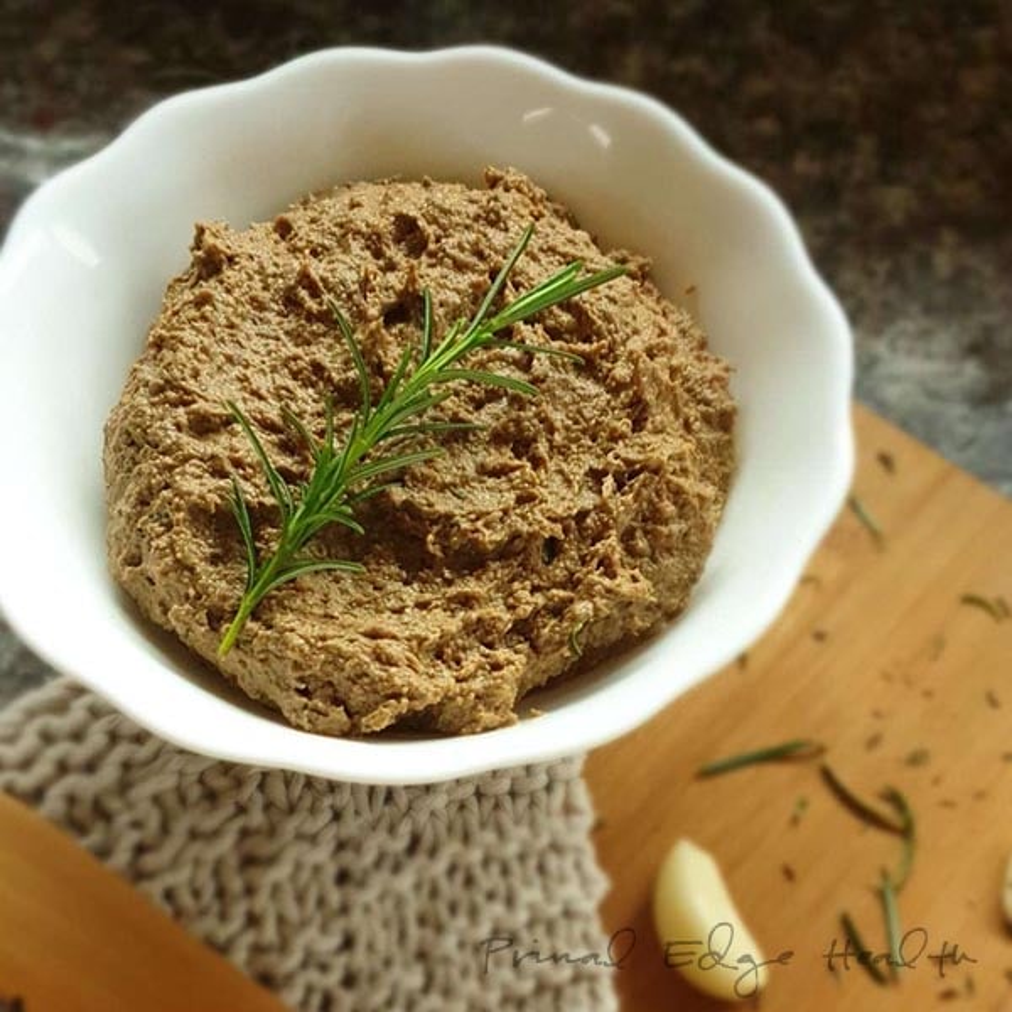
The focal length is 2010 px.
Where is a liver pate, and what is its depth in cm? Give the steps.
Location: (454, 520)
Endpoints: (105, 454), (727, 464)
Apparent size = √((727 - 105)² + (464 - 454)²) = 622 px
True size ≈ 10.6 cm
Distance from the camera = focal length × true size / apparent size = 2010 × 10.6 / 622 = 34.3 cm
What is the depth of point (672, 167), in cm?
37.7
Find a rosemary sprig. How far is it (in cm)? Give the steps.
Location: (383, 427)
Endpoints: (218, 646), (579, 262)
Apparent size = √((579 - 218)² + (646 - 262)²) = 527 px
True size ≈ 8.8 cm
Distance from the camera = focal length × true size / apparent size = 2010 × 8.8 / 527 = 33.6 cm
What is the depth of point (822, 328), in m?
0.358
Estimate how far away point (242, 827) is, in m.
0.374
